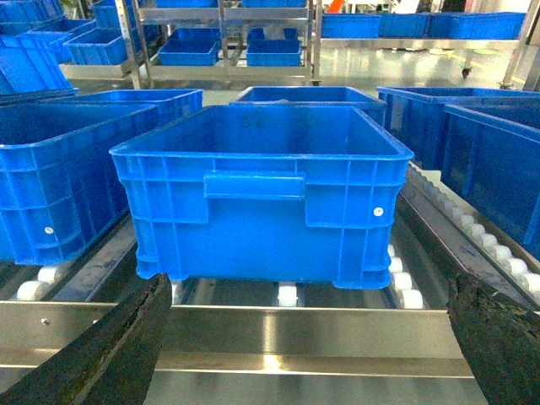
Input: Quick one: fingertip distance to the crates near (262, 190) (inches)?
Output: 9.5 in from the fingertips.
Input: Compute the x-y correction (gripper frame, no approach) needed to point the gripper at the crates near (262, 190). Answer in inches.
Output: Shift 1.0 in left and 3.3 in down.
